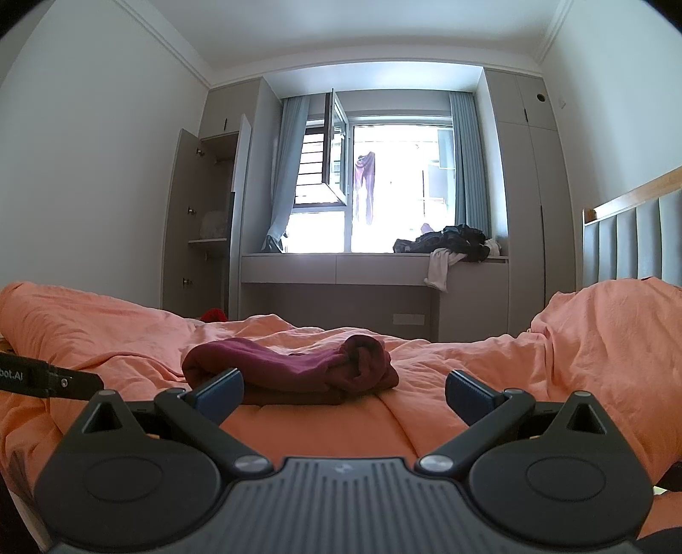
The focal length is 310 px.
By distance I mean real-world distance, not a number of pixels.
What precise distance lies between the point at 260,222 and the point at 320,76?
4.545 ft

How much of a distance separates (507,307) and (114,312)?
81.59 inches

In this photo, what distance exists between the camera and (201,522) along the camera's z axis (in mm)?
43

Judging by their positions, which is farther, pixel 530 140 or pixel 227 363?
pixel 530 140

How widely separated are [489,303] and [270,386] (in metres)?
1.859

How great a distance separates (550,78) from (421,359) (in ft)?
8.657

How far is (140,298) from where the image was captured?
1.820m

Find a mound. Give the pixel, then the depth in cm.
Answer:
(597, 341), 46.9 cm

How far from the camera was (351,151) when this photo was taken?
2.733 metres

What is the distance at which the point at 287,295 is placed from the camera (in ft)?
8.514

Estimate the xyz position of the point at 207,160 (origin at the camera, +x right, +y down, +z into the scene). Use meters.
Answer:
(-1.194, -1.174, 2.394)

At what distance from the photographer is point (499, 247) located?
6.688 feet

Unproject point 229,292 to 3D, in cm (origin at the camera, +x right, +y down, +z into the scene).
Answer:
(-75.3, -1.6, 198.1)

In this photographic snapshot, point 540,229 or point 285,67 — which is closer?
point 540,229

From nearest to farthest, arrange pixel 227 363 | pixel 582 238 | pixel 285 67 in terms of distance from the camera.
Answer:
pixel 227 363, pixel 582 238, pixel 285 67

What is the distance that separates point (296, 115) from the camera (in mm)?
2558

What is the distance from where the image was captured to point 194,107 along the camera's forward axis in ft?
6.904

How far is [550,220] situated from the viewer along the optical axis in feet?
5.960

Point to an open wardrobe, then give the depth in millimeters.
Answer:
(205,222), 2391 millimeters
